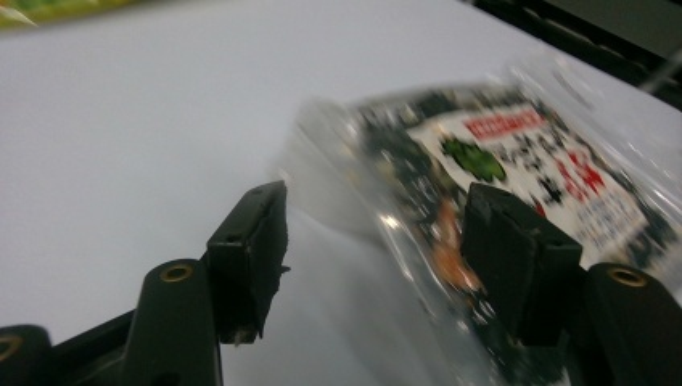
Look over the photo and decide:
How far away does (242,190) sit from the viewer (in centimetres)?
18.4

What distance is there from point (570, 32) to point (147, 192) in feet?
7.071

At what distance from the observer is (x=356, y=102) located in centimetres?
23.9

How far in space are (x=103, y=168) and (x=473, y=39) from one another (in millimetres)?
305

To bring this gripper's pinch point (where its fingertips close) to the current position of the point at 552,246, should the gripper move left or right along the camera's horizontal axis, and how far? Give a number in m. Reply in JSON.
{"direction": "right", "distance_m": 0.031}

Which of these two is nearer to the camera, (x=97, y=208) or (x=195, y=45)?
(x=97, y=208)

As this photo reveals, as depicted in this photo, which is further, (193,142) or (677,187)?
(677,187)

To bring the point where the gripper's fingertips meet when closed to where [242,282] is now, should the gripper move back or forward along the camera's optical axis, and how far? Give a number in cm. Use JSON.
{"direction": "back", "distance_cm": 4.4}

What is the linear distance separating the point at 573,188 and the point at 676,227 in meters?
0.077

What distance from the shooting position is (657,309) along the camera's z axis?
2.13 inches

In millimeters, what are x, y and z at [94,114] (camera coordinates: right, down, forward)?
(-138, -43, 195)

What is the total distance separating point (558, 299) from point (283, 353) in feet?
0.362

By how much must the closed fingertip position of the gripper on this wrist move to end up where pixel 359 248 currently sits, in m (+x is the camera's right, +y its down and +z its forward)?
(0.001, 0.022, 0.064)

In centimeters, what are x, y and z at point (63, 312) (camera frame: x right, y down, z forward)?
(-11.0, 4.8, 13.8)

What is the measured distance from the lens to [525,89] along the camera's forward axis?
0.283m

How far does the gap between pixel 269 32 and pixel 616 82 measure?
1.015 ft

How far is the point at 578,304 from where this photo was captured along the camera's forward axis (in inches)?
2.58

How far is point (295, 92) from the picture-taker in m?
0.234

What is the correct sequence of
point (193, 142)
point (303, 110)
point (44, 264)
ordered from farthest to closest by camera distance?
point (303, 110), point (193, 142), point (44, 264)

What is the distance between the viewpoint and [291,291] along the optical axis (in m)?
0.158

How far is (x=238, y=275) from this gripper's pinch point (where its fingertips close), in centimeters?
5.4

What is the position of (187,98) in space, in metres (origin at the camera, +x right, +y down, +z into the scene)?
(-0.094, -0.057, 0.213)

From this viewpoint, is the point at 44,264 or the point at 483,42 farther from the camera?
the point at 483,42

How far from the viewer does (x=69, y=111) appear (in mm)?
193

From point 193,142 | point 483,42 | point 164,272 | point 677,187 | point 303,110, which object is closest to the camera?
point 164,272

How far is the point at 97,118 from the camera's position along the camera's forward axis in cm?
19.4
